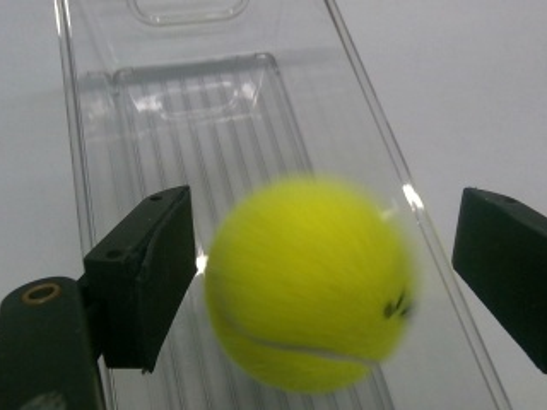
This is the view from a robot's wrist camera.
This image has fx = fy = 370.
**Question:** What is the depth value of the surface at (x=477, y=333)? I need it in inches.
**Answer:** Roughly 7.1 in

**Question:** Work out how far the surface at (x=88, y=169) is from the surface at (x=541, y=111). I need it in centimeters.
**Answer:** Roughly 28.2 cm

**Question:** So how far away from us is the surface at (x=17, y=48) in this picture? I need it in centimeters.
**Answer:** Roughly 21.3 cm

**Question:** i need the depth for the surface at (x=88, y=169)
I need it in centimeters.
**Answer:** Roughly 19.2 cm

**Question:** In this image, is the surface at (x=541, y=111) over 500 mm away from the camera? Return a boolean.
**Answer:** False

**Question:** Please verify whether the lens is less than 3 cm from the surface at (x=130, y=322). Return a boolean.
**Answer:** False

